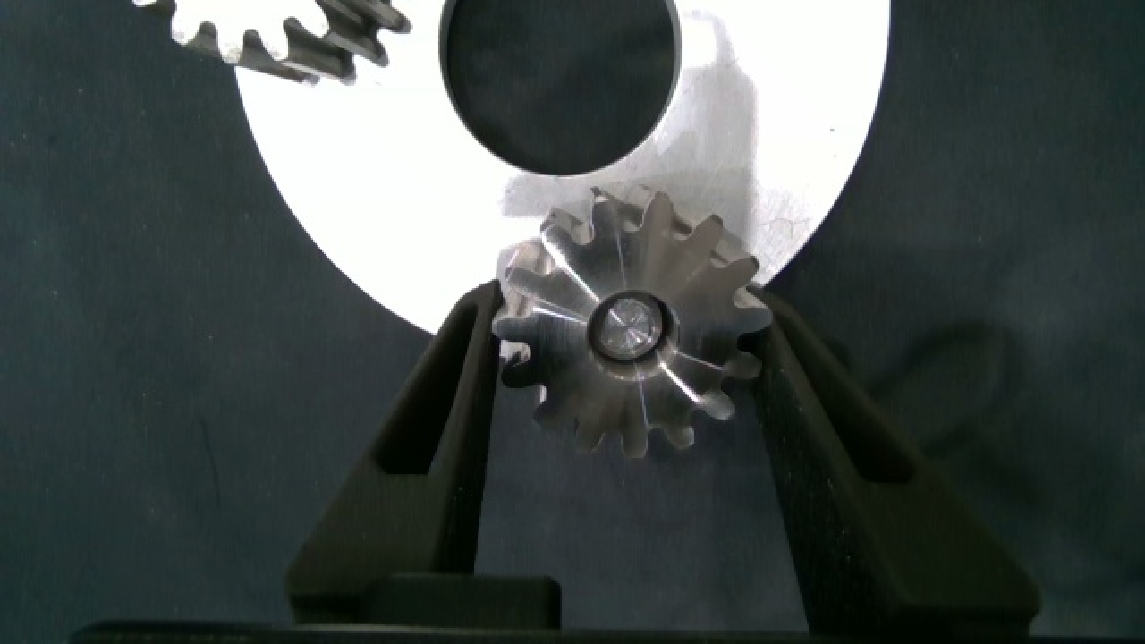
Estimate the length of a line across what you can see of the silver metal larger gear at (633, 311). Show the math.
True size ≈ 4.3 cm
Endpoints: (614, 432), (652, 194)
Apparent size = √((652 - 614)² + (432 - 194)²) = 241 px
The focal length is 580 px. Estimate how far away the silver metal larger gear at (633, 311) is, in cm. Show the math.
Distance from the camera = focal length · true size / apparent size = 580 · 4.3 / 241 = 10.3 cm
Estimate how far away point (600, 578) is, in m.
0.167
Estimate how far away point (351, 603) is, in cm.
6.4
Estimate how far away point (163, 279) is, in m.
0.141
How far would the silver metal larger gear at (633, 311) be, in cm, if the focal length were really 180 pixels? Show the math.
Distance from the camera = focal length · true size / apparent size = 180 · 4.3 / 241 = 3.2 cm
